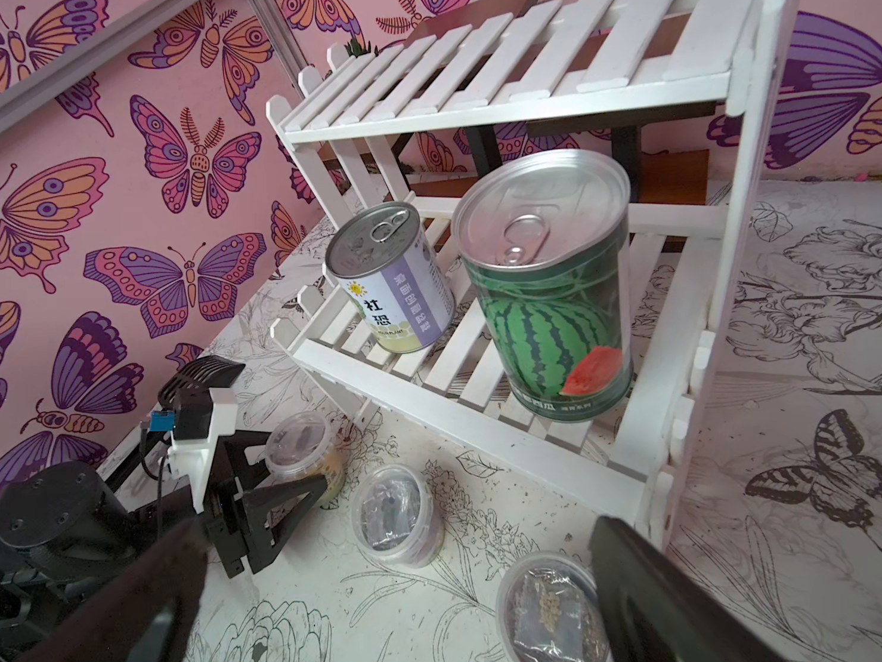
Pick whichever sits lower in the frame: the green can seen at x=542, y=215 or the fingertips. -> the fingertips
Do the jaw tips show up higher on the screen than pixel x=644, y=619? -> yes
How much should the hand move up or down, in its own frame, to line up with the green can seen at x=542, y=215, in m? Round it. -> up: 0.05m
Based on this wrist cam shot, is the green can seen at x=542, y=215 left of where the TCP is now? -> no
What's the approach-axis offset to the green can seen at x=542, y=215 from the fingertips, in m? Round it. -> about 0.11m
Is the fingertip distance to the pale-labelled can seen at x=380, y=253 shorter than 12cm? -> no
